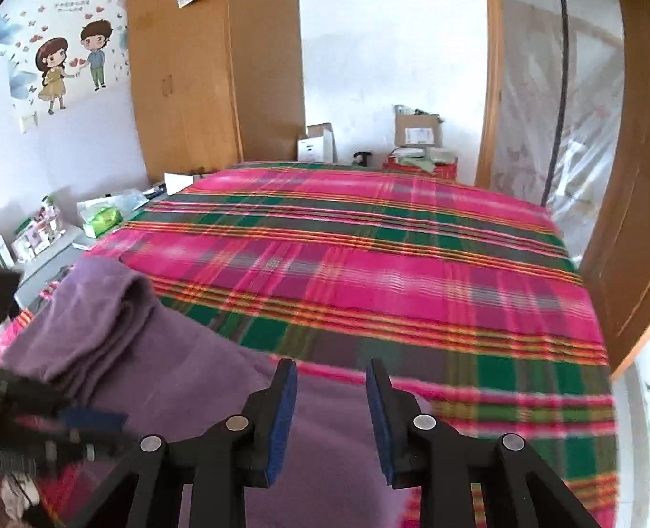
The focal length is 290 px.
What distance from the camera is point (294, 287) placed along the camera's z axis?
0.989 ft

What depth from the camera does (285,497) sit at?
119mm

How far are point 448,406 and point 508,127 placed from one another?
168.1 cm

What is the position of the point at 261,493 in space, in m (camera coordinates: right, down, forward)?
(-0.036, 0.122, 0.121)

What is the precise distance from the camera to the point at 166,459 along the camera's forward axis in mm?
58

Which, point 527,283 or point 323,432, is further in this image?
point 527,283

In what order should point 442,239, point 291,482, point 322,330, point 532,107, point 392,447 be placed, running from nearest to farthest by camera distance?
point 392,447 → point 291,482 → point 322,330 → point 442,239 → point 532,107

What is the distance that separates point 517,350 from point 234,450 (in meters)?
0.25

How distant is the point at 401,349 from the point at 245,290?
16.9 centimetres

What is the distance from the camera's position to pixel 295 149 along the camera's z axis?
1.53 meters

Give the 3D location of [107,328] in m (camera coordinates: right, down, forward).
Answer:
(-0.193, 0.052, 0.203)

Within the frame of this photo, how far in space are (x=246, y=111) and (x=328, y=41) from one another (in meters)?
0.63

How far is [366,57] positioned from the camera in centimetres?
120.3

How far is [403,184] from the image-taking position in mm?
544

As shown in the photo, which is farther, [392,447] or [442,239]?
[442,239]

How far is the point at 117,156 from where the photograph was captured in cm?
130.5

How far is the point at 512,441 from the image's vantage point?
58mm

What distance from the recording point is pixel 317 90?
1415 millimetres

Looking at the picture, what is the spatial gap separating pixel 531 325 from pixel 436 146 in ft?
3.90

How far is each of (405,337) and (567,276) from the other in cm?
26.5

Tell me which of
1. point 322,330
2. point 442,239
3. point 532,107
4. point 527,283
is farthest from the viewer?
point 532,107

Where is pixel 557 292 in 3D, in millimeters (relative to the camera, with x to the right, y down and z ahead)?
(277, 27, 271)

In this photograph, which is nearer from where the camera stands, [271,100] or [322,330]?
[322,330]
